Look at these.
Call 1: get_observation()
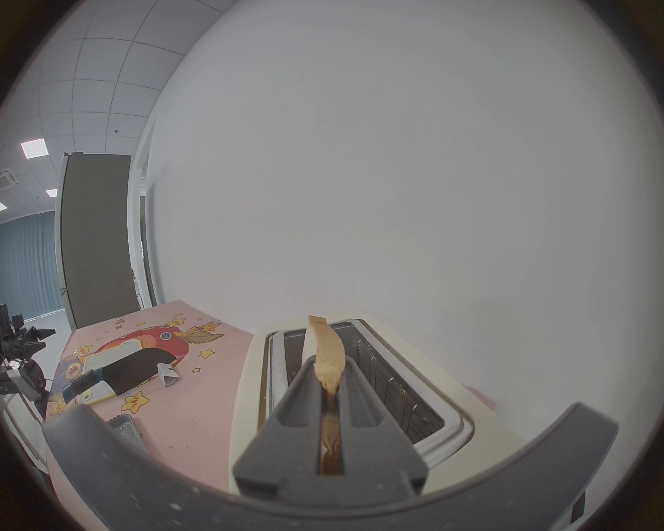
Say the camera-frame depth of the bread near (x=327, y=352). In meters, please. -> roughly 0.081 metres
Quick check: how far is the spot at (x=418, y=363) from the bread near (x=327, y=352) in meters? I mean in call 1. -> roughly 0.072 metres
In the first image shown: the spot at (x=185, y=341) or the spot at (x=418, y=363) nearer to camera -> the spot at (x=418, y=363)
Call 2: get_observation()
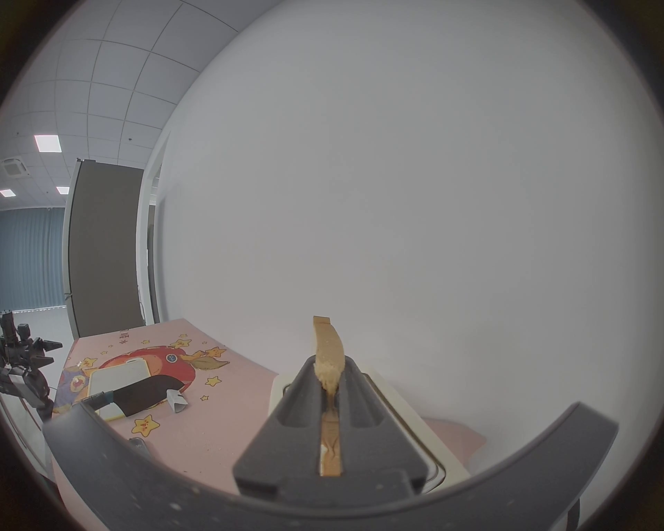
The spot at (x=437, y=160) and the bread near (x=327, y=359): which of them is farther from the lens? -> the spot at (x=437, y=160)
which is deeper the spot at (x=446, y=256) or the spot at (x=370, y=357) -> the spot at (x=370, y=357)
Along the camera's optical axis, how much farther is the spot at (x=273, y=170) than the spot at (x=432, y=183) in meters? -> roughly 0.156 metres
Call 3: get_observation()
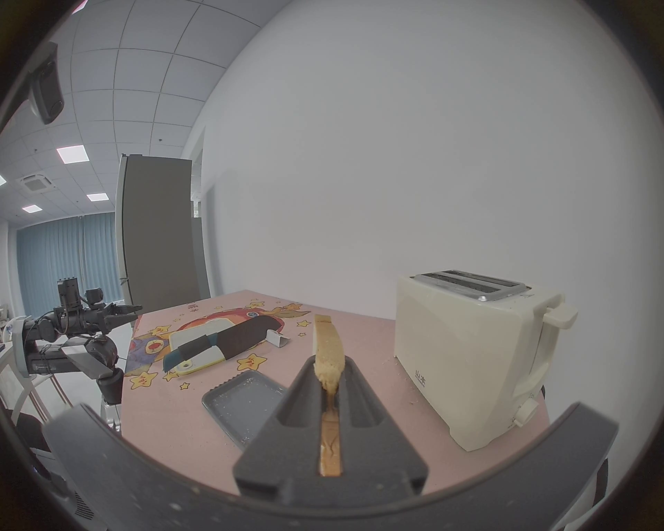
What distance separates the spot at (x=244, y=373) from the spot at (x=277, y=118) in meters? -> roughly 0.943 metres
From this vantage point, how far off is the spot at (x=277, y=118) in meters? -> roughly 0.655 metres
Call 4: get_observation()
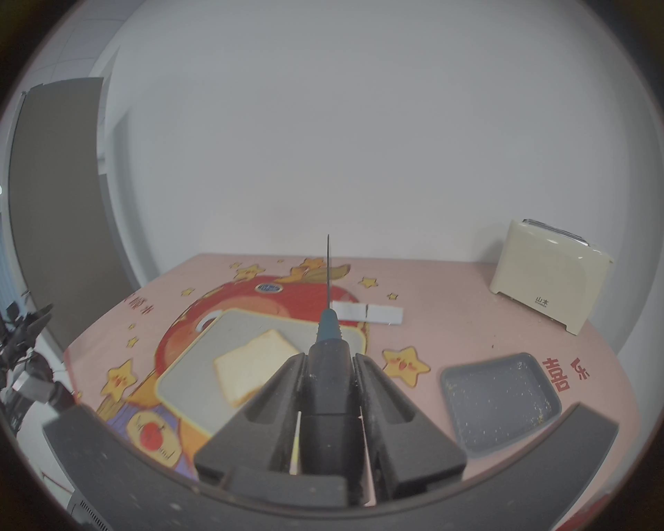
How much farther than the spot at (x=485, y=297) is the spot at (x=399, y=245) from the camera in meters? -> roughly 0.170 metres
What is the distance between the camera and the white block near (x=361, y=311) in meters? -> roughly 0.271 metres
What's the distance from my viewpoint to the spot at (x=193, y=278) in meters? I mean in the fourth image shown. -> roughly 0.433 metres
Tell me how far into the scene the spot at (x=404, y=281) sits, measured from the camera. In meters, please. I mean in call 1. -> roughly 0.251 metres
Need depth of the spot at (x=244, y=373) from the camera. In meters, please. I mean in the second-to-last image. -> roughly 0.265 metres
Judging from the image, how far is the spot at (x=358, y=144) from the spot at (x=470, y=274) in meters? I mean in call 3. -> roughly 0.452 metres
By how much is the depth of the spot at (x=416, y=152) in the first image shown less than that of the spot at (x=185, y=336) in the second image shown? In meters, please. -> 0.369 metres
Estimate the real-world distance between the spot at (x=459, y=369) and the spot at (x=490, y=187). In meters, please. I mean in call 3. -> roughly 0.373 metres
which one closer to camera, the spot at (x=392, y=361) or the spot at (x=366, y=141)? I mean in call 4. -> the spot at (x=392, y=361)
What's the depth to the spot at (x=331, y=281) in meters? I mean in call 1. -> roughly 0.311 metres
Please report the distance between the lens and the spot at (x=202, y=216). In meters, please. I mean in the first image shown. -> roughly 0.509 metres
